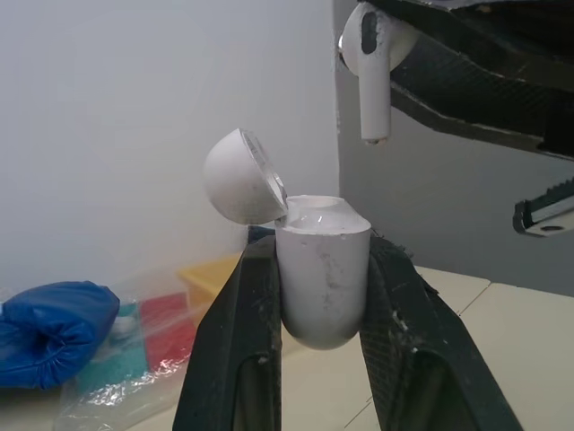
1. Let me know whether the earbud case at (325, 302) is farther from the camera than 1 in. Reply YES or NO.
YES
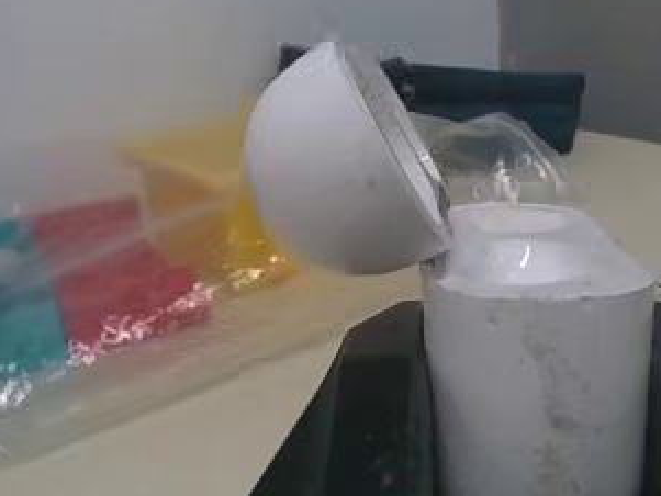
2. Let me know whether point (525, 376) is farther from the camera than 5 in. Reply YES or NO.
NO
